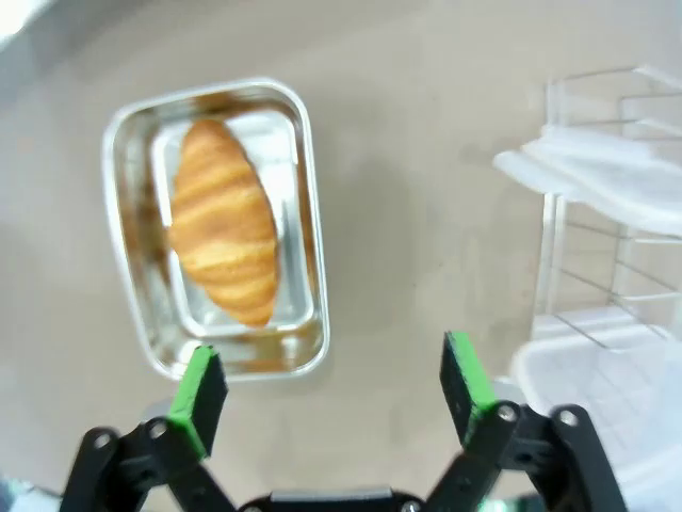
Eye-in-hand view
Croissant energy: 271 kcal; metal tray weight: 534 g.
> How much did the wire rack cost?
I can't tell from the photo.
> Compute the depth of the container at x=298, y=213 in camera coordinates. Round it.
approx. 11 inches
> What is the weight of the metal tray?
534 g
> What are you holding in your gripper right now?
My gripper is open and isn't holding anything.
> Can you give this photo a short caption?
A croissant in a metal tray sits near a white wire rack, with a robot gripper open in front.
